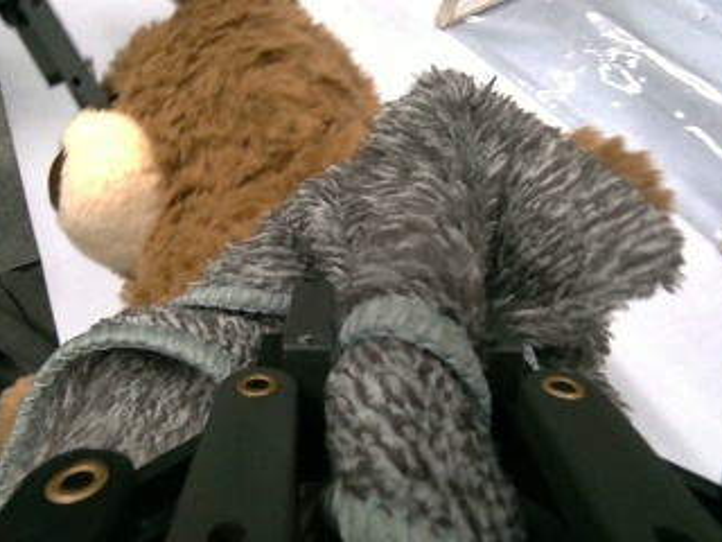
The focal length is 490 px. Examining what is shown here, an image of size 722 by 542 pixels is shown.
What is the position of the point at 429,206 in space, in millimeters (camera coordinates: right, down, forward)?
(12, -12, 91)

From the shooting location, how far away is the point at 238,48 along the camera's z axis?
171mm

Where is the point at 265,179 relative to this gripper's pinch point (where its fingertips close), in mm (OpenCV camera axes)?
(-34, -37, 49)

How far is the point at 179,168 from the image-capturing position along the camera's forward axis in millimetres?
164

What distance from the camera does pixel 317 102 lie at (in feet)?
0.555

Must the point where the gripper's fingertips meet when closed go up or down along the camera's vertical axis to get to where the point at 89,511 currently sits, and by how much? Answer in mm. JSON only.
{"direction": "down", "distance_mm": 19}

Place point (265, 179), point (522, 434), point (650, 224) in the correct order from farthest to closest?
point (265, 179)
point (650, 224)
point (522, 434)

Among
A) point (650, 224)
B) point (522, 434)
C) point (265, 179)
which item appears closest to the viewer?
point (522, 434)

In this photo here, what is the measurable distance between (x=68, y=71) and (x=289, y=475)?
0.564 ft

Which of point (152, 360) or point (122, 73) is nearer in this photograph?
point (152, 360)

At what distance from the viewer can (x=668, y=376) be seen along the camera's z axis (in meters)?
0.218

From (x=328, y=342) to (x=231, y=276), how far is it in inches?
1.41

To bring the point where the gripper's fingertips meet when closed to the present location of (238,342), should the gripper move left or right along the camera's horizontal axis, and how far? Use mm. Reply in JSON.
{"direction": "left", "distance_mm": 25}

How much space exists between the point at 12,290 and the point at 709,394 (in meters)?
0.446

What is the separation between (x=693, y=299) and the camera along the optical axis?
0.782 feet

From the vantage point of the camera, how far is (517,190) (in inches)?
3.97

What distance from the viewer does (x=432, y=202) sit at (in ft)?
0.302

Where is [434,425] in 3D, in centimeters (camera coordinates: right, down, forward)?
(0.9, 2.0, 6.4)

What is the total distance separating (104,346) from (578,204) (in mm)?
93

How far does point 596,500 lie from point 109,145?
165 mm

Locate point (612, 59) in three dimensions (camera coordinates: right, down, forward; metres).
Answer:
(0.169, -0.142, 0.339)

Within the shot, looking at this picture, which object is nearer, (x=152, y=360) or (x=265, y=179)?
(x=152, y=360)

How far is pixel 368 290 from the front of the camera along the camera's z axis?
8.4 cm

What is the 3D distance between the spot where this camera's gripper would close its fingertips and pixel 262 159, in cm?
7.5

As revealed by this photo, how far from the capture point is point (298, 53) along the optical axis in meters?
0.172

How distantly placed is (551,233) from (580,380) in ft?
0.109

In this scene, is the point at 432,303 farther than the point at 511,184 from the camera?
No
